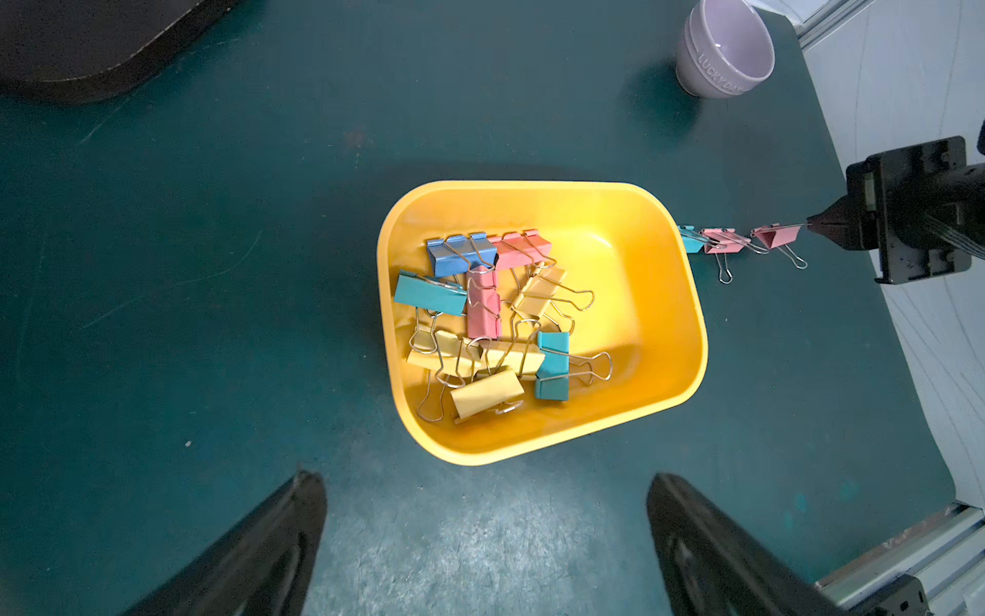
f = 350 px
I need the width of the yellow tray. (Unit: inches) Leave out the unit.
6.3
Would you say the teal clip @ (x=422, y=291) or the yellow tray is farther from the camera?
yellow tray
